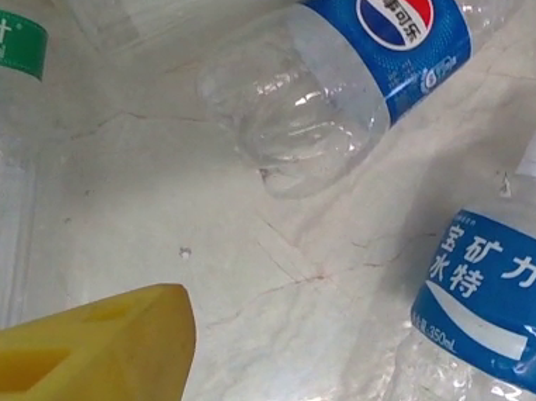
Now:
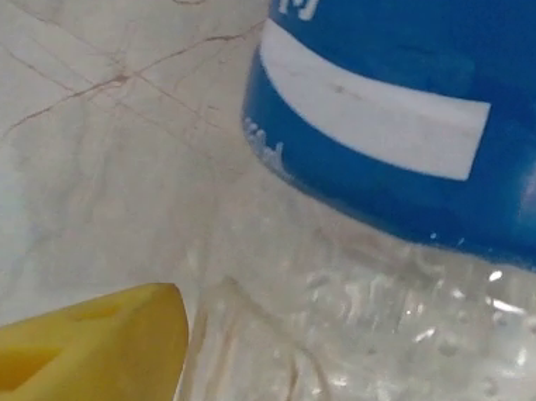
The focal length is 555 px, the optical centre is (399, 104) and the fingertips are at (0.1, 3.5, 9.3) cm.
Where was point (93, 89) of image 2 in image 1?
[305, 280]
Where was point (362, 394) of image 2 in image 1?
out of view
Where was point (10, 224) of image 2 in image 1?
[246, 344]
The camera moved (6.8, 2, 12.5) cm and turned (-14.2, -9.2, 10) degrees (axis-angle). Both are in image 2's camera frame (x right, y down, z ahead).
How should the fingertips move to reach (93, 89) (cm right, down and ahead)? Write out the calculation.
Same point in image 1: (305, 280)
Lens distortion: small
With the camera's turn undone = (305, 280) rotated by (14.2, 9.2, -10) degrees = (416, 141)
Shift in x = 416 - 93 = 323 px
Pixels from centre = 416 - 399 = 17 px
Depth = (focal length * move right - pixels from centre * move ahead) / shift = (555 * 6.8 - 17 * 12.5) / 323 = (3774 - 212.5) / 323 = 3561.5 / 323 = 11.0 cm
Right of the camera = (x - centre x) * depth / focal length = (93 - 399) * 11.0 / 555 = -6.1 cm
Down from the camera = (y - centre y) * depth / focal length = (89 - 104) * 11.0 / 555 = -0.3 cm
From the fingertips = (right, down, depth) - fingertips = (-6.1, -0.3, 11.0) - (0.1, 3.5, 9.3) = (-6.2, -3.8, 1.7) cm
If I closed now, would that point be between the fingertips? no
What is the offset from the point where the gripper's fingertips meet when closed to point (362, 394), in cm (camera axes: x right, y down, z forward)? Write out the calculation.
Same point in image 1: out of view, so can't triangulate
Depth ~ 8.3 cm
Right of the camera = (x - centre x) * depth / focal length = (362 - 399) * 8.3 / 555 = -0.6 cm
Down from the camera = (y - centre y) * depth / focal length = (394 - 104) * 8.3 / 555 = 4.3 cm
From the fingertips = (right, down, depth) - fingertips = (-0.6, 4.3, 8.3) - (0.1, 3.5, 9.3) = (-0.7, 0.8, -1.0) cm
If I closed now, would that point be between the fingertips? yes
